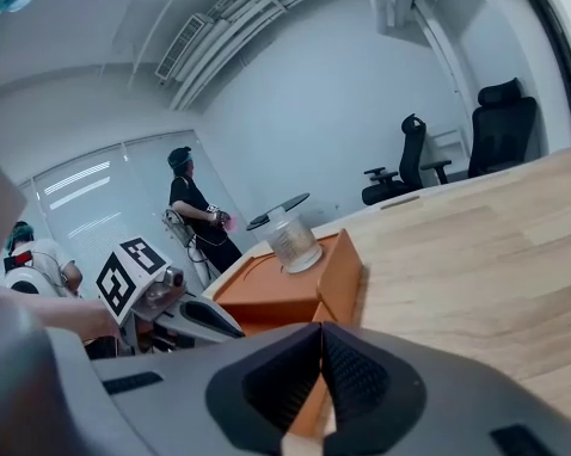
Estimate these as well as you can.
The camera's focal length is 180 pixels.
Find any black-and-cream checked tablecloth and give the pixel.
Not in this picture

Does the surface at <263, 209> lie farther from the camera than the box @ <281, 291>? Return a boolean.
True

